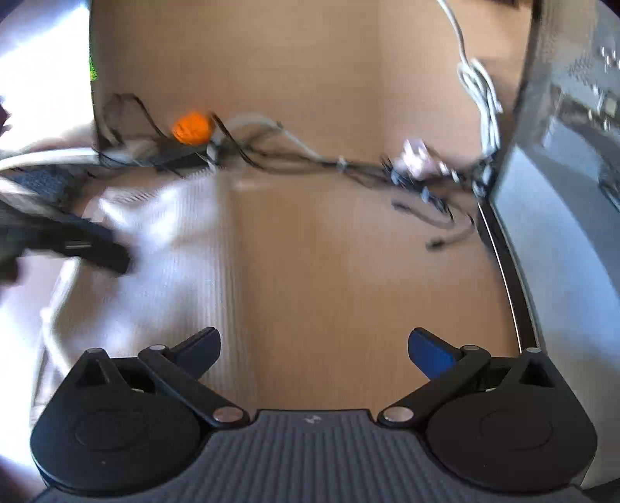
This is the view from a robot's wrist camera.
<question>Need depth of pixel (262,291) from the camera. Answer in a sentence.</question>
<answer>Pixel (262,291) sits about 25.8 centimeters away.</answer>
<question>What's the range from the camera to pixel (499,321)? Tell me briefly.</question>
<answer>Maybe 24.1 centimeters.</answer>
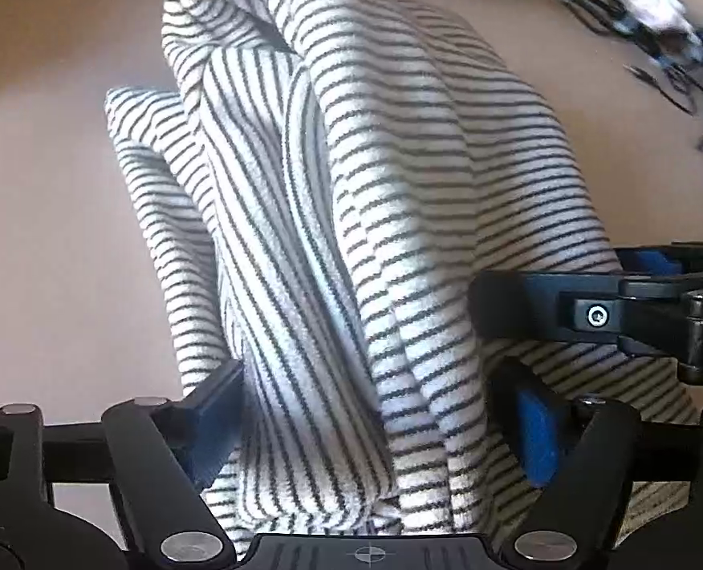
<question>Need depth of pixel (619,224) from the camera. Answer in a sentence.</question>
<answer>Pixel (619,224) sits about 31.3 centimeters away.</answer>
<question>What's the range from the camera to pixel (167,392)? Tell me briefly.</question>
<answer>Maybe 17.7 centimeters.</answer>
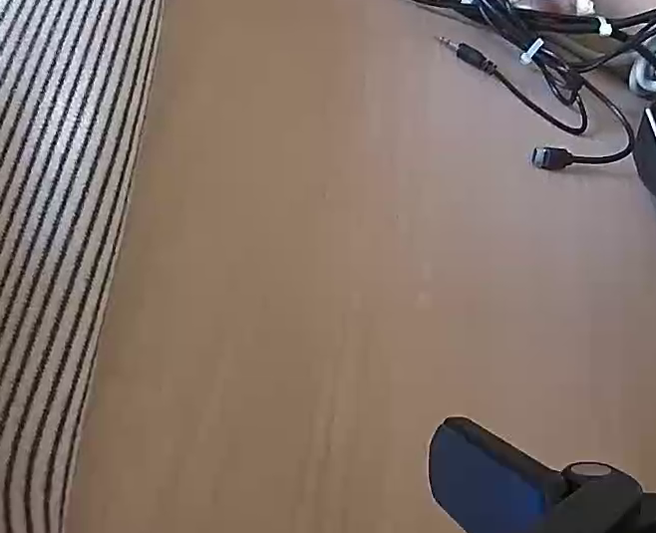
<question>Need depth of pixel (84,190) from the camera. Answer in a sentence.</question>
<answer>Pixel (84,190) sits about 18.4 centimeters away.</answer>
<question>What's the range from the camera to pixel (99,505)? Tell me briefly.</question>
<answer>Maybe 16.4 centimeters.</answer>
